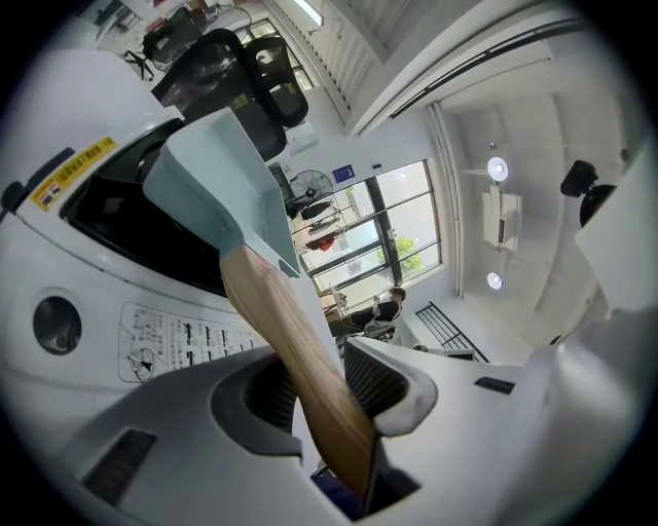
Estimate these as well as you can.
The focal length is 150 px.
Estimate the distance between the camera and the spot at (458,156). Give it in m. 2.80
Is the distance from the camera to the spot at (447,255) smaller than the distance from the camera to the spot at (328,134)? no
Nearer to camera: the spot at (344,128), or the spot at (357,247)? spot at (344,128)
The spot at (446,309) vs the spot at (334,209), which is nearer the lens? spot at (334,209)
